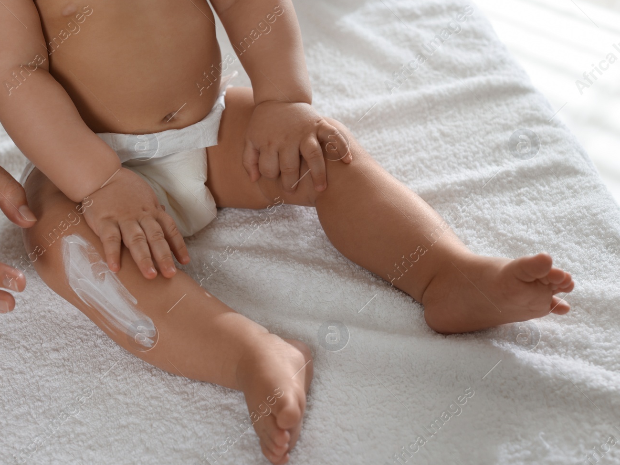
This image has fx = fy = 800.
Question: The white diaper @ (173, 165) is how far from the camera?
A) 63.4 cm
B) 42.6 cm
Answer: A)

